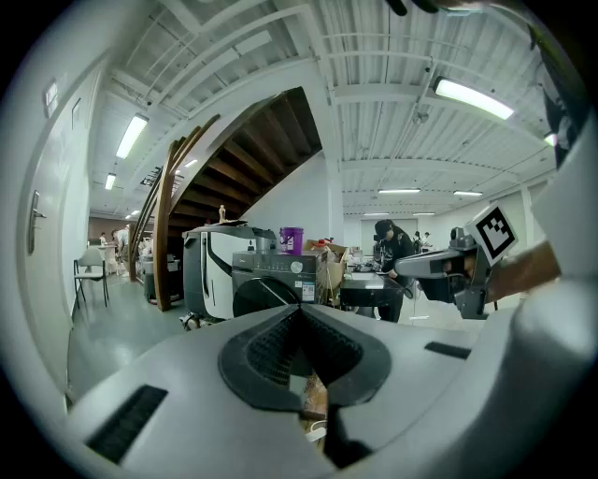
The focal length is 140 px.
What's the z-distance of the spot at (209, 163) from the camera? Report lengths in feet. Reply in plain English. Its depth is about 4.4 feet.
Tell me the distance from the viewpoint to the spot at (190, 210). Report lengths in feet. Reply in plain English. Roughly 5.7 feet.
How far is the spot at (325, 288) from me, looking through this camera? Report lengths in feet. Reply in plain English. Looks like 3.5 feet.
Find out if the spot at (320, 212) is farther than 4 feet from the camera Yep.
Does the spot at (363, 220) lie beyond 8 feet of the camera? Yep.
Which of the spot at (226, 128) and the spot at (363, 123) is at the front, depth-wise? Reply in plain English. The spot at (226, 128), it seems.
